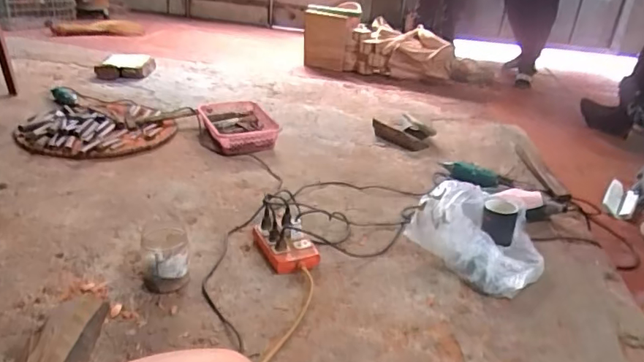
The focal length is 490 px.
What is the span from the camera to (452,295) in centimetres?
103.7

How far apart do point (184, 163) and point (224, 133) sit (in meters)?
0.188

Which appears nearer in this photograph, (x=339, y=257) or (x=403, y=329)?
(x=403, y=329)

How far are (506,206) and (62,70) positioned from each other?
189.6 centimetres

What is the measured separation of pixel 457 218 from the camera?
1.119 metres

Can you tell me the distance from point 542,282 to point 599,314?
128 millimetres

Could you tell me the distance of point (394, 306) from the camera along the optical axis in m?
0.999

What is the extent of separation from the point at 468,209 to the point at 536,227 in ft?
0.731

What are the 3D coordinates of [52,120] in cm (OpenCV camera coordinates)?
(-86.5, -19.6, 159.1)

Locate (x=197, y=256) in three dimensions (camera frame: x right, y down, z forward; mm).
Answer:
(-275, 168, 1097)

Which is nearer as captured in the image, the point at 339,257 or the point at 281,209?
the point at 339,257

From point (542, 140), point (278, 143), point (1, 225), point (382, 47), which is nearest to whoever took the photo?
point (1, 225)

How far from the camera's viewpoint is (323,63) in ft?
8.379

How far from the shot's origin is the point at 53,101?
176.5cm

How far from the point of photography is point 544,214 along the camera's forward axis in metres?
1.261

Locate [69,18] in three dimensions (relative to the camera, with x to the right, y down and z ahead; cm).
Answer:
(-129.9, -83.5, 254.0)

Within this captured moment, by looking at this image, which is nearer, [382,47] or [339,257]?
[339,257]

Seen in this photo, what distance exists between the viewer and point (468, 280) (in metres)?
1.066

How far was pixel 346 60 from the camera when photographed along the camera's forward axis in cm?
251.1

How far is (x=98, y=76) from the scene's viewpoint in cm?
201.7

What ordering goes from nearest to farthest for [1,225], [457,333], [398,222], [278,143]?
[457,333]
[1,225]
[398,222]
[278,143]

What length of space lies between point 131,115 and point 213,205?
25.53 inches

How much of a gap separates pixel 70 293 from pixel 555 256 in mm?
1054
